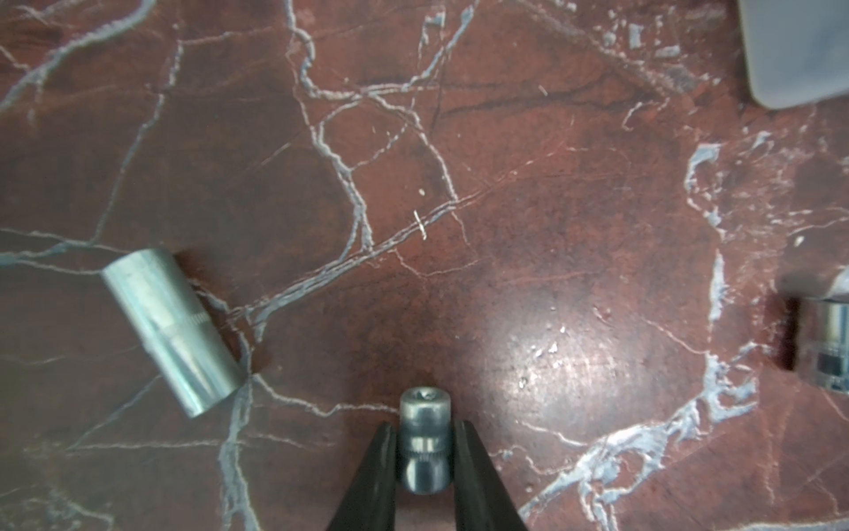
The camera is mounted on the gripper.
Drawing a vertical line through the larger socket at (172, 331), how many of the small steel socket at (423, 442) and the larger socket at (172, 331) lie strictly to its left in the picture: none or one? none
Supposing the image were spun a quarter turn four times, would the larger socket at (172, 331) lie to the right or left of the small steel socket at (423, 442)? left
